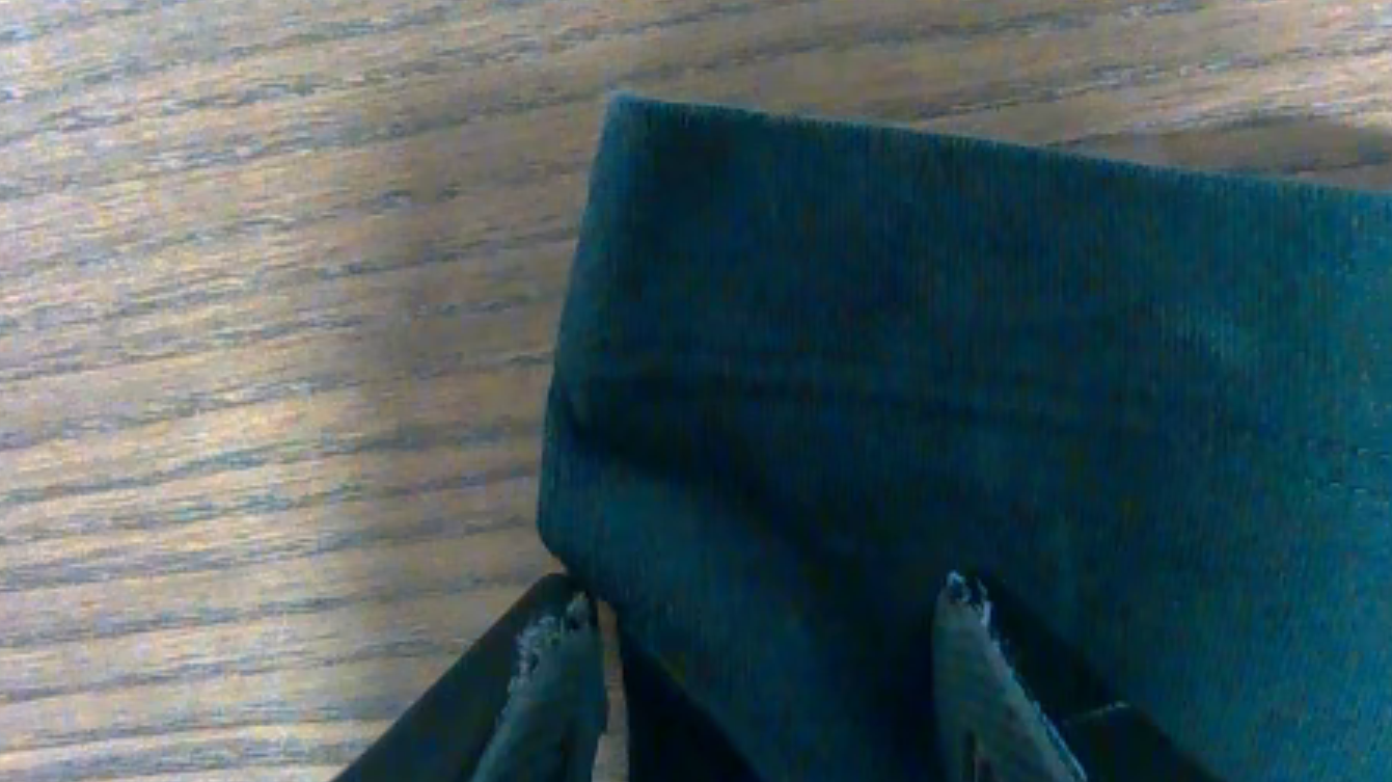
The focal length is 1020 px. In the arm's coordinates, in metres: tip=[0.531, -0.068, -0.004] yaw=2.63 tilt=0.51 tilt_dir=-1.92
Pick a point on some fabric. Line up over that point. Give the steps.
Fabric: at (1325, 434)
Where the gripper would land: (757, 623)
Gap right in the image: about 0.052 m
Gap up in the image: about 0.019 m
Image right, in the arm's axes = (cos(yaw), sin(yaw)) = (cos(2.63), sin(2.63)) = (-0.872, 0.490)
Image up, in the arm's axes = (-sin(yaw), cos(yaw)) = (-0.490, -0.872)
Move = gap right * image right + gap up * image up = 0.052 * (-0.872, 0.490) + 0.019 * (-0.490, -0.872) = (-0.055, 0.009) m
Goal = tip + move = (0.531, -0.068) + (-0.055, 0.009) = (0.476, -0.059) m
Length of the move = sqrt((-0.055)^2 + 0.009^2) = 0.056 m
Lined up already (within 0.02 m)? 0.056 >= 0.02, so no
